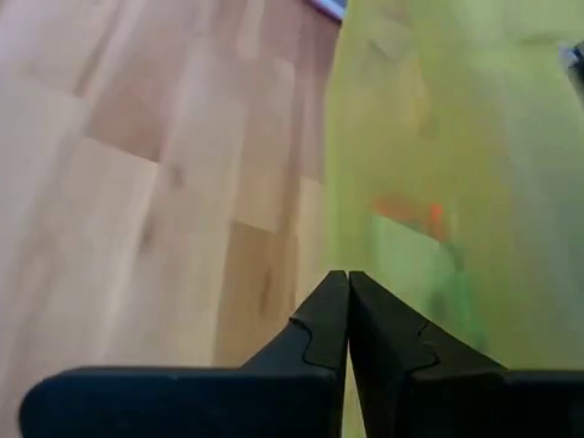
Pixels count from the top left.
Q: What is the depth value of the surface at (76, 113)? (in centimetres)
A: Approximately 20.2 centimetres.
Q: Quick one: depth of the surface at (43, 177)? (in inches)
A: Approximately 7.1 inches.
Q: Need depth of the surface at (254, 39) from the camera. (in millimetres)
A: Approximately 304 millimetres.
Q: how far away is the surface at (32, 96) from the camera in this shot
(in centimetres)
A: Approximately 19.5 centimetres.
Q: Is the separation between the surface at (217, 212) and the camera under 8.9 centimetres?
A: No.
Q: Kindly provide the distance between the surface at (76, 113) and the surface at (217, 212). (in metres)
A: Approximately 0.084 metres.
